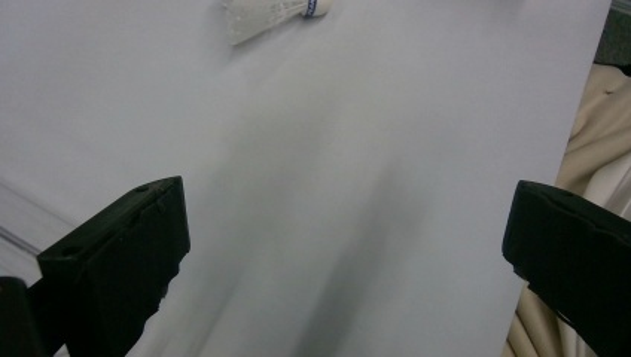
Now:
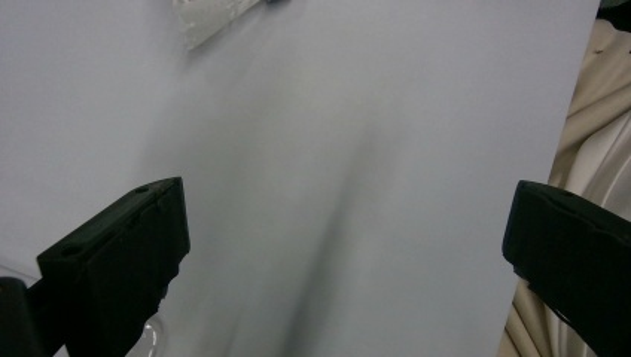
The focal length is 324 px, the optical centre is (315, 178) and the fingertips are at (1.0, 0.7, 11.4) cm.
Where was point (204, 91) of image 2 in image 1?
[239, 81]
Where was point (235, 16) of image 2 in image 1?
[274, 23]
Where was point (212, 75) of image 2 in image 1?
[248, 70]
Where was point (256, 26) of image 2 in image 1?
[291, 35]
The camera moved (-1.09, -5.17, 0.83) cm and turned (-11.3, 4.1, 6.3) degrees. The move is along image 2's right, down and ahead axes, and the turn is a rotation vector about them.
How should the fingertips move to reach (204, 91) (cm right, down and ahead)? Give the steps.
In image 1: (239, 81)
Lens distortion: small
Corrected for the turn = (239, 81) rotated by (11.3, -4.1, -6.3) degrees = (191, 15)
Disparity in y = 15 - 91 = -76 px
Pixels from centre = 15 - 178 = -163 px
Depth = (focal length * move down - pixels from centre * move ahead) / disparity = (324 * (-5.17) - (-163) * 0.83) / (-76) = (-1675.08 - (-135.29)) / (-76) = -1539.79 / (-76) = 20.3 cm
Right of the camera = (x - centre x) * depth / focal length = (204 - 315) * 20.3 / 324 = -7.0 cm
Down from the camera = (y - centre y) * depth / focal length = (91 - 178) * 20.3 / 324 = -5.5 cm
From the fingertips = (right, down, depth) - fingertips = (-7.0, -5.5, 20.3) - (1.0, 0.7, 11.4) = (-8.0, -6.2, 8.9) cm
Is that point where the fingertips would close? no
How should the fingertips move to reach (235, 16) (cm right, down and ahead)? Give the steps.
In image 1: (274, 23)
Lens distortion: small
Corrected for the turn = (274, 23) rotated by (11.3, -4.1, -6.3) degrees = (220, -60)
Disparity in y = -60 - 16 = -76 px
Pixels from centre = -60 - 178 = -238 px
Depth = (focal length * move down - pixels from centre * move ahead) / disparity = (324 * (-5.17) - (-238) * 0.83) / (-76) = (-1675.08 - (-197.54)) / (-76) = -1477.54 / (-76) = 19.4 cm
Right of the camera: about -4.9 cm
Down from the camera: about -9.8 cm
From the fingertips = (right, down, depth) - fingertips = (-4.9, -9.8, 19.4) - (1.0, 0.7, 11.4) = (-5.9, -10.5, 8.0) cm
Is that point where the fingertips would close? no
